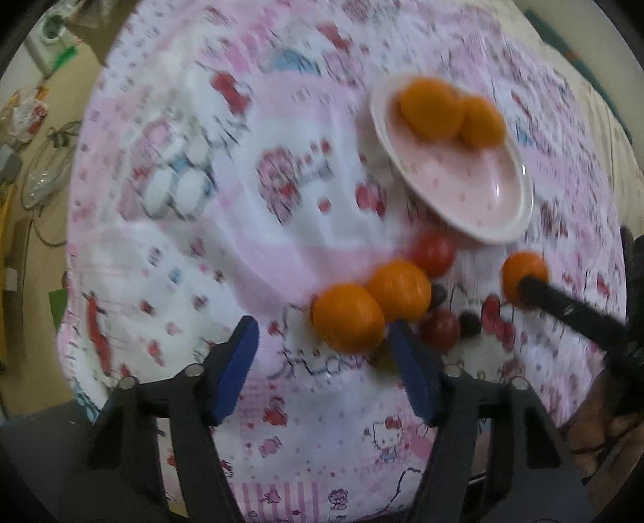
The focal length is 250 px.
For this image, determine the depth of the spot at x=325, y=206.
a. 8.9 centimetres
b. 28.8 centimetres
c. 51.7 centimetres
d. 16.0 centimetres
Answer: d
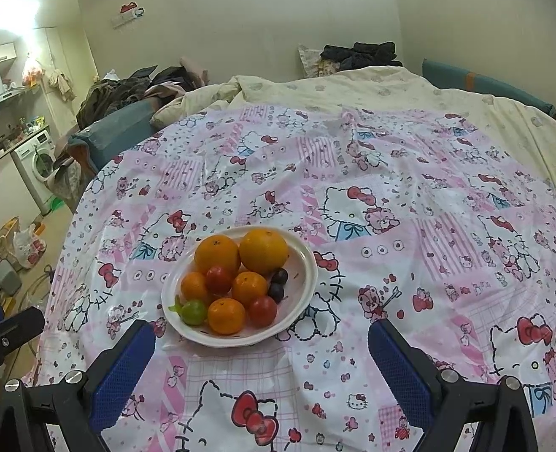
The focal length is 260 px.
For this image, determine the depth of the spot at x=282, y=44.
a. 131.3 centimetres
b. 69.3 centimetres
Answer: a
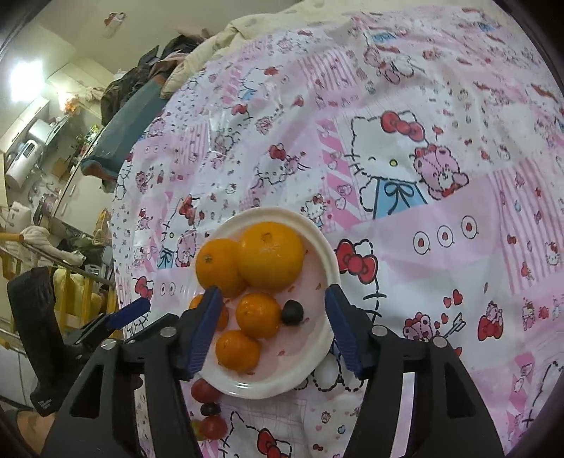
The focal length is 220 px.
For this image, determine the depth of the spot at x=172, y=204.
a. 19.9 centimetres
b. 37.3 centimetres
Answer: b
